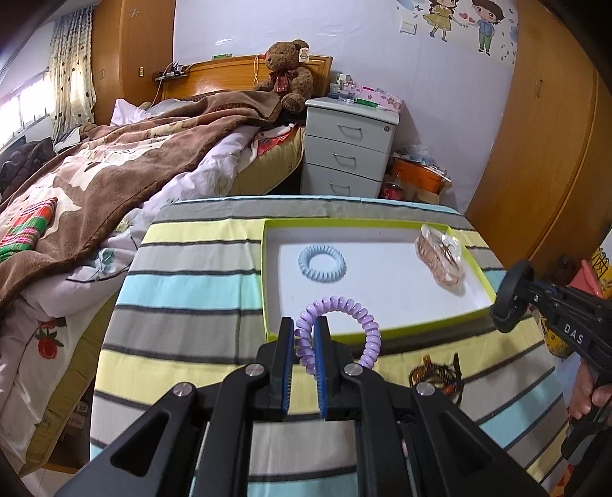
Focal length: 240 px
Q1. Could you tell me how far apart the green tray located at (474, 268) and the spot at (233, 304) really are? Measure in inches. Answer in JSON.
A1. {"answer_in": 12.1}

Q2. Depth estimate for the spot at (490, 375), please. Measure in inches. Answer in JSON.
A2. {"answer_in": 7.1}

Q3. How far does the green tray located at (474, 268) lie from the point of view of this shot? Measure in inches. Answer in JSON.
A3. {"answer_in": 10.2}

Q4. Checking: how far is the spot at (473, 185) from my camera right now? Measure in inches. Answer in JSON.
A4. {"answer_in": 45.3}

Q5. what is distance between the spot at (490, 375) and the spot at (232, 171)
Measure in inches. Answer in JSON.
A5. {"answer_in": 28.1}

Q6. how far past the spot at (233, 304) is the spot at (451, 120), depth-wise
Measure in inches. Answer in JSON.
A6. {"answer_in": 29.5}

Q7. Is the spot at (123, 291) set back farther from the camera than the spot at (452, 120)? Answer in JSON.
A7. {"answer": false}

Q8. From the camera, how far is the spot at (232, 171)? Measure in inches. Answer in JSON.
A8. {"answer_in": 24.1}

